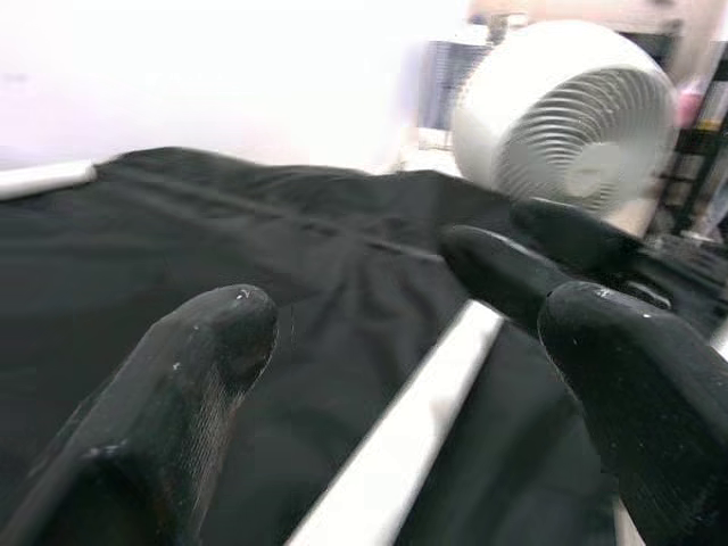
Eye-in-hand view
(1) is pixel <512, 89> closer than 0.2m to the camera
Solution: No.
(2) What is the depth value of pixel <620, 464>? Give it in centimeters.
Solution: 7.4cm.
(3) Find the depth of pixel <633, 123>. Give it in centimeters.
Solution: 53.7cm.
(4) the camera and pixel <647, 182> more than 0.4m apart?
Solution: Yes.
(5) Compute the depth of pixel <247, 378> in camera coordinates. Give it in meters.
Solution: 0.091m.
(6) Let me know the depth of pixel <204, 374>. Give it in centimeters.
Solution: 6.9cm.
